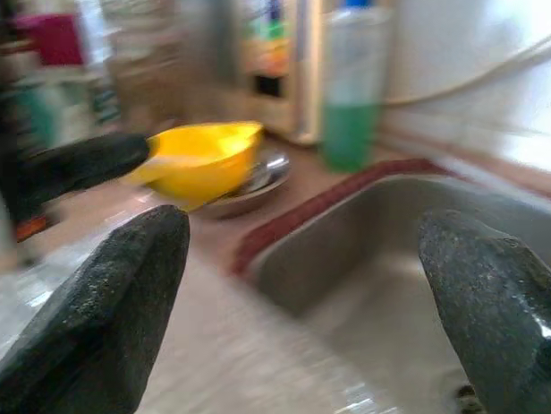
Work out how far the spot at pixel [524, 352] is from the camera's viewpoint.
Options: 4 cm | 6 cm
6 cm
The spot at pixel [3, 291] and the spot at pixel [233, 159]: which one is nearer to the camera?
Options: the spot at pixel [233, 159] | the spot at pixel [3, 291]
the spot at pixel [3, 291]
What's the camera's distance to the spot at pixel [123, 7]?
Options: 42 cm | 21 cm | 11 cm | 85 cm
42 cm
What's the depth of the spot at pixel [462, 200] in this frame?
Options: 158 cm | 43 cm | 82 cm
43 cm
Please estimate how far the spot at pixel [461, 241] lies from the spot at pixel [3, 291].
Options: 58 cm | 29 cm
29 cm
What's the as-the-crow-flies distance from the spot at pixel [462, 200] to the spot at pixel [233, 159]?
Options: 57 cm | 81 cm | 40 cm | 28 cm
28 cm
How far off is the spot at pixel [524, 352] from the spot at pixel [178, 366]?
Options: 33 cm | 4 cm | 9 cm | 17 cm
17 cm
